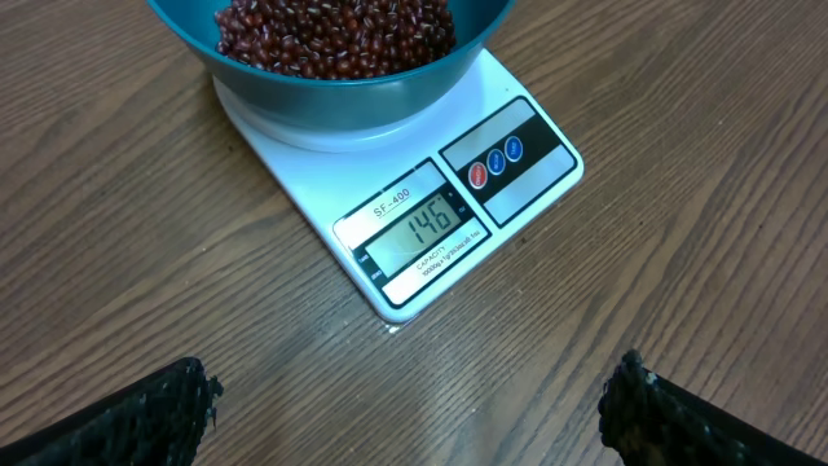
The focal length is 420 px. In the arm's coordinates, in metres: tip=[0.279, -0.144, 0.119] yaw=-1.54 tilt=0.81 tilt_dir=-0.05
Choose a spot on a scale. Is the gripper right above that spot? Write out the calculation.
Scale: pixel (415, 192)
Going straight down, the gripper lands at: (393, 384)
Offset right in the image ≈ 0.009 m
Offset up in the image ≈ 0.099 m
Image right, in the arm's axes = (cos(yaw), sin(yaw)) = (cos(-1.54), sin(-1.54)) = (0.031, -1.000)
Image up, in the arm's axes = (-sin(yaw), cos(yaw)) = (1.000, 0.031)
Move = offset right * image right + offset up * image up = 0.009 * (0.031, -1.000) + 0.099 * (1.000, 0.031) = (0.099, -0.006) m
New position = tip + move = (0.279, -0.144) + (0.099, -0.006) = (0.378, -0.150) m
Distance to move = sqrt(0.099^2 + (-0.006)^2) = 0.099 m
Lined up (within 0.02 m)? 0.099 >= 0.02, so no
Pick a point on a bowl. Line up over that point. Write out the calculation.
Bowl: pixel (320, 105)
Going straight down, the gripper lands at: (393, 384)
Offset right in the image ≈ -0.035 m
Offset up in the image ≈ 0.105 m
Image right, in the arm's axes = (cos(yaw), sin(yaw)) = (cos(-1.54), sin(-1.54)) = (0.031, -1.000)
Image up, in the arm's axes = (-sin(yaw), cos(yaw)) = (1.000, 0.031)
Move = offset right * image right + offset up * image up = -0.035 * (0.031, -1.000) + 0.105 * (1.000, 0.031) = (0.104, 0.038) m
New position = tip + move = (0.279, -0.144) + (0.104, 0.038) = (0.383, -0.106) m
Distance to move = sqrt(0.104^2 + 0.038^2) = 0.111 m
Already lined up (within 0.02 m)? 0.111 >= 0.02, so no
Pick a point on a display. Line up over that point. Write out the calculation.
Display: pixel (432, 219)
Going straight down, the gripper lands at: (393, 384)
Offset right in the image ≈ 0.019 m
Offset up in the image ≈ 0.083 m
Image right, in the arm's axes = (cos(yaw), sin(yaw)) = (cos(-1.54), sin(-1.54)) = (0.031, -1.000)
Image up, in the arm's axes = (-sin(yaw), cos(yaw)) = (1.000, 0.031)
Move = offset right * image right + offset up * image up = 0.019 * (0.031, -1.000) + 0.083 * (1.000, 0.031) = (0.084, -0.016) m
New position = tip + move = (0.279, -0.144) + (0.084, -0.016) = (0.363, -0.160) m
Distance to move = sqrt(0.084^2 + (-0.016)^2) = 0.086 m
Already lined up (within 0.02 m)? 0.086 >= 0.02, so no
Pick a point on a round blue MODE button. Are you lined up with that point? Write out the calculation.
Round blue MODE button: pixel (512, 143)
Going straight down, the gripper lands at: (393, 384)
Offset right in the image ≈ 0.066 m
Offset up in the image ≈ 0.133 m
Image right, in the arm's axes = (cos(yaw), sin(yaw)) = (cos(-1.54), sin(-1.54)) = (0.031, -1.000)
Image up, in the arm's axes = (-sin(yaw), cos(yaw)) = (1.000, 0.031)
Move = offset right * image right + offset up * image up = 0.066 * (0.031, -1.000) + 0.133 * (1.000, 0.031) = (0.135, -0.062) m
New position = tip + move = (0.279, -0.144) + (0.135, -0.062) = (0.414, -0.206) m
Distance to move = sqrt(0.135^2 + (-0.062)^2) = 0.149 m
Lined up (within 0.02 m)? 0.149 >= 0.02, so no
